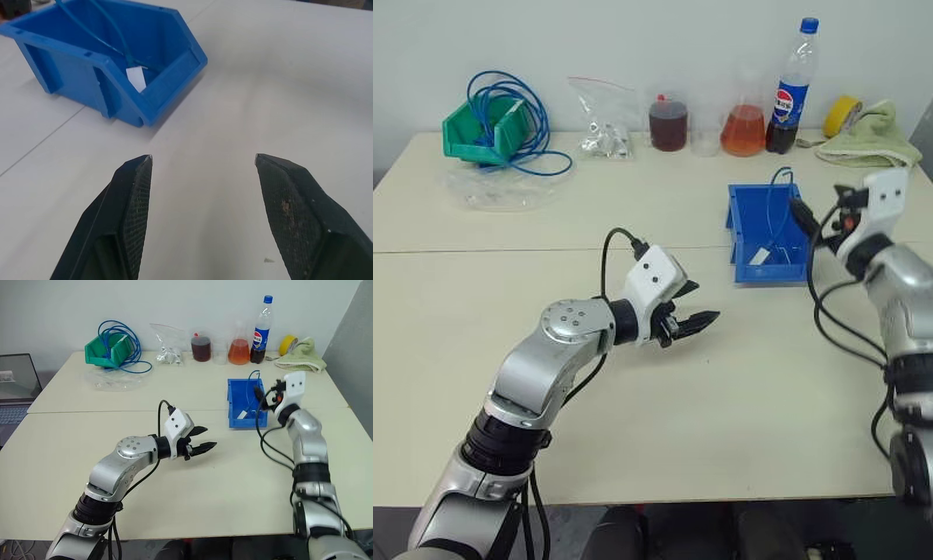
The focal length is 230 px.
Please tell me the depth of the point at (142, 57) as seen from the camera. Reply in plain English.
About 0.324 m from the camera.
Estimate, in the real 3D scene, the distance from the point at (272, 96) to the point at (24, 95). Reply in plain English.
~0.311 m
Relative to the camera, is the point at (145, 116) farther off than the point at (24, 95)? Write 1 for yes and 0 for no.
0
From this vantage point, how far off is the point at (101, 92)? Reply in plain English.
Estimated at 0.221 m.
How far from the camera would you say the point at (272, 96) is? Reply in plain English.
0.280 m from the camera.
What depth does the camera see the point at (252, 83) at? Reply in plain English.
I'd estimate 0.299 m.
Depth reading at the point at (250, 109)? Reply in plain English.
The camera is 0.266 m from the point at (250, 109).
